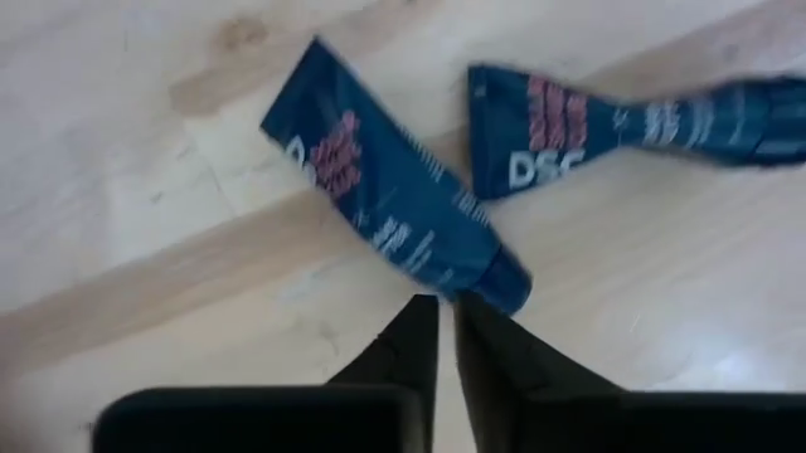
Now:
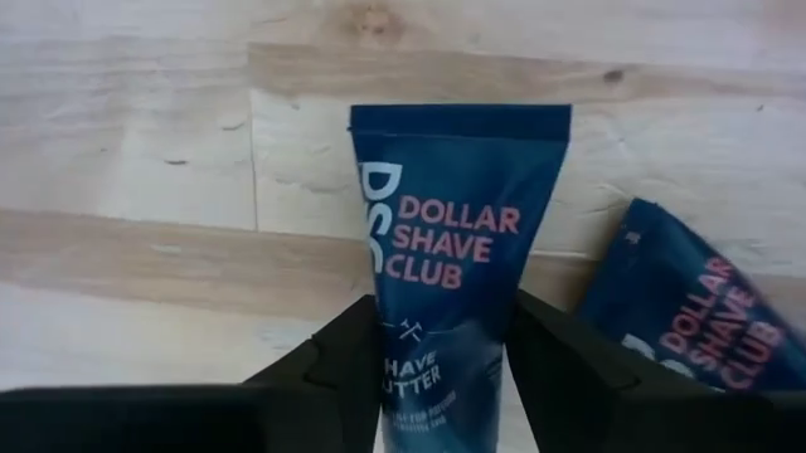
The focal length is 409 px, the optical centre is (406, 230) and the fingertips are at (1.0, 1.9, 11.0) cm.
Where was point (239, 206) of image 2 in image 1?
[215, 206]
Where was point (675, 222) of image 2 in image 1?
[495, 69]
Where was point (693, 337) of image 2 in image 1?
[545, 131]
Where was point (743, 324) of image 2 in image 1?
[562, 107]
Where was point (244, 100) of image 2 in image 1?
[181, 129]
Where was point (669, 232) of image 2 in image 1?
[496, 77]
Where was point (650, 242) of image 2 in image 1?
[490, 85]
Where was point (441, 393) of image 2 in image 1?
[420, 237]
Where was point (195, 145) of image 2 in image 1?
[163, 178]
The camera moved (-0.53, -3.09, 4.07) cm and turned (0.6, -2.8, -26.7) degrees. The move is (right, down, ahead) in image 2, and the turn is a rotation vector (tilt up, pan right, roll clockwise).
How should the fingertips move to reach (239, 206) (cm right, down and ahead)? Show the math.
In image 1: (215, 206)
Lens distortion: small
Without the rotation = (215, 206) rotated by (-0.6, 2.8, 26.7) degrees = (268, 134)
Parallax in y = 134 − 206 = -72 px
Pixels from centre = 134 − 230 = -96 px
Depth = (focal length × move down − pixels from centre × move ahead) ÷ parallax = (409 × (-3.09) − (-96) × 4.07) ÷ (-72) = (-1263.81 − (-390.72)) ÷ (-72) = -873.09 ÷ (-72) = 12.1 cm
Right of the camera = (x − centre x) × depth ÷ focal length = (239 − 406) × 12.1 ÷ 409 = -4.9 cm
Down from the camera = (y − centre y) × depth ÷ focal length = (206 − 230) × 12.1 ÷ 409 = -0.7 cm
Offset = (right, down, depth) − fingertips = (-4.9, -0.7, 12.1) − (1.0, 1.9, 11.0) = (-5.9, -2.6, 1.1) cm
If I closed now, would that point be between the fingertips? no
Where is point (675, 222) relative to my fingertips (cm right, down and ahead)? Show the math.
In image 1: (495, 69)
Lens distortion: small
Without the rotation = (495, 69) rotated by (-0.6, 2.8, 26.7) degrees = (578, 134)
Parallax in x = 578 − 675 = -97 px
Pixels from centre = 578 − 406 = 172 px
Depth = (focal length × move right − pixels from centre × move ahead) ÷ parallax = (409 × (-0.53) − 172 × 4.07) ÷ (-97) = (-216.77 − 700.04) ÷ (-97) = -916.81 ÷ (-97) = 9.5 cm
Right of the camera = (x − centre x) × depth ÷ focal length = (675 − 406) × 9.5 ÷ 409 = 6.2 cm
Down from the camera = (y − centre y) × depth ÷ focal length = (222 − 230) × 9.5 ÷ 409 = -0.2 cm
Offset = (right, down, depth) − fingertips = (6.2, -0.2, 9.5) − (1.0, 1.9, 11.0) = (5.2, -2.1, -1.5) cm
If I closed now, would that point be between the fingertips? no
